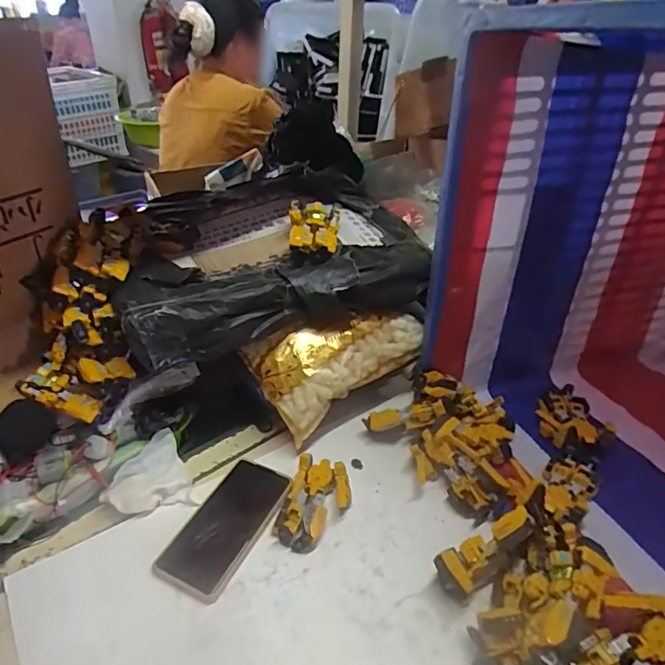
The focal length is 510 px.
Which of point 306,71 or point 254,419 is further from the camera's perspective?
point 306,71

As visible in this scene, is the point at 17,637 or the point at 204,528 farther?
the point at 204,528

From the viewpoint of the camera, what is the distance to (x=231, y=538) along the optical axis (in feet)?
1.705

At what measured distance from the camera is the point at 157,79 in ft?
8.273

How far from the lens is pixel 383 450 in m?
0.650

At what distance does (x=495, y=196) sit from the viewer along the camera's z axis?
0.579 metres

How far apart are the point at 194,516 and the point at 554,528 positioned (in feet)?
1.206

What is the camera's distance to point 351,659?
0.436 m

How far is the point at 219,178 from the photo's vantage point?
963 mm

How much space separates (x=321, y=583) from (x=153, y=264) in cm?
39.2

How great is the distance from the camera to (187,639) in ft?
1.423

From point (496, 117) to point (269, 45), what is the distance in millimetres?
1596

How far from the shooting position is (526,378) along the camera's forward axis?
732 mm

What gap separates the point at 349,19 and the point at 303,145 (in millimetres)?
597

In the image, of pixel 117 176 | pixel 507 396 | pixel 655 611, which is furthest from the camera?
pixel 117 176

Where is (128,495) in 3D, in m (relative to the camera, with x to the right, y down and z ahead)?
(-0.222, 0.178, 0.530)

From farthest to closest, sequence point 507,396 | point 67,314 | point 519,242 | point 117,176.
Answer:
point 117,176
point 507,396
point 519,242
point 67,314

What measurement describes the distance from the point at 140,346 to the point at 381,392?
0.369 meters

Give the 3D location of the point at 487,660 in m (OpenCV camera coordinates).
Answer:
(0.129, 0.276, 0.427)

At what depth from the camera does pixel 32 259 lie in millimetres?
537

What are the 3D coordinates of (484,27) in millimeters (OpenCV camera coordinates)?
(130, -265, 462)

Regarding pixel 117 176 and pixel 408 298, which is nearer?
pixel 408 298

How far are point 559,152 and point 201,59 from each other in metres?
1.030
